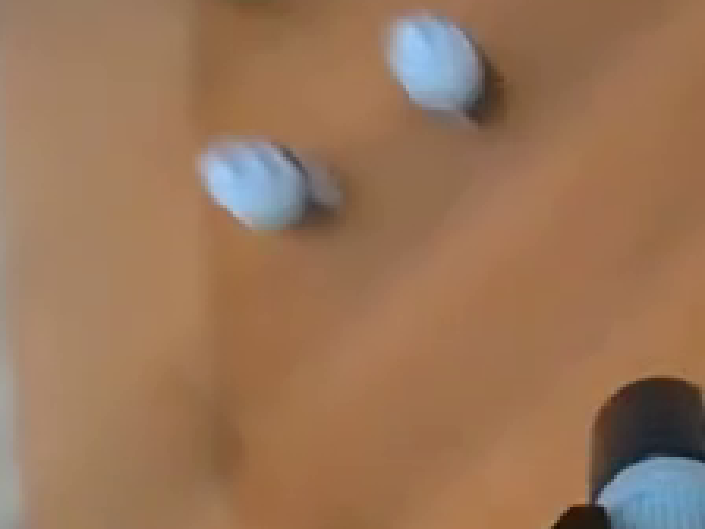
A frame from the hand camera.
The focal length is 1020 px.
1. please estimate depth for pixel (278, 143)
Estimated at 28.8 cm.
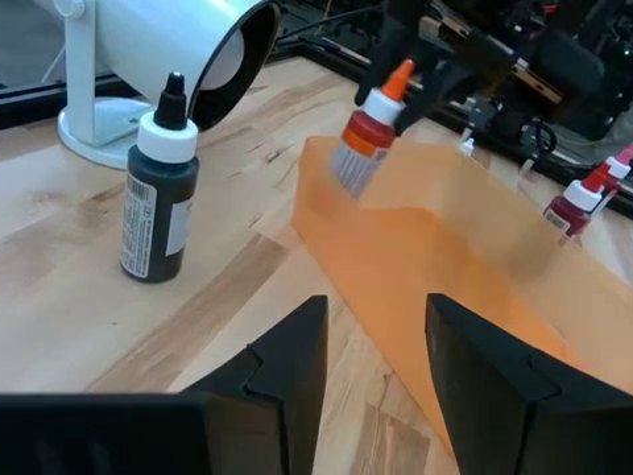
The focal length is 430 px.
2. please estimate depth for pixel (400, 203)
Estimated at 43.4 cm.
